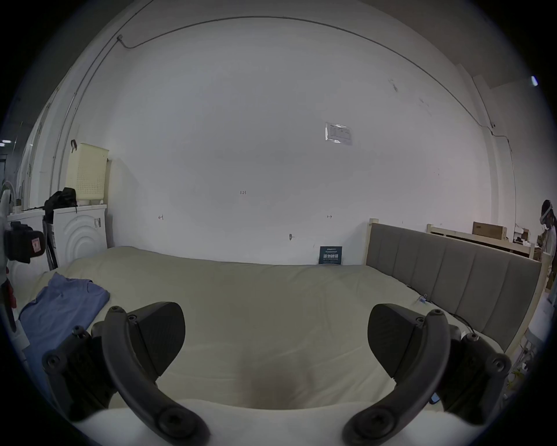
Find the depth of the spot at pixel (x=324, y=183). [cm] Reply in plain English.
Seen from the camera, the spot at pixel (x=324, y=183) lies at a depth of 110.6 cm.

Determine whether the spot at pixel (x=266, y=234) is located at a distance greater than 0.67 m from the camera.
Yes

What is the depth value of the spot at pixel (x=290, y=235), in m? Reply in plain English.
Seen from the camera, the spot at pixel (x=290, y=235) lies at a depth of 1.124 m.

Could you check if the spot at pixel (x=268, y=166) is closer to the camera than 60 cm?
No

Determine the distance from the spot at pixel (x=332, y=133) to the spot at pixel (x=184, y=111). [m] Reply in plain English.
In the real scene, the spot at pixel (x=332, y=133) and the spot at pixel (x=184, y=111) are separated by 1.157 m, point to point.

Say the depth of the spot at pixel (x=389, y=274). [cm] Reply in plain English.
The distance between the lens and the spot at pixel (x=389, y=274) is 79.1 cm.

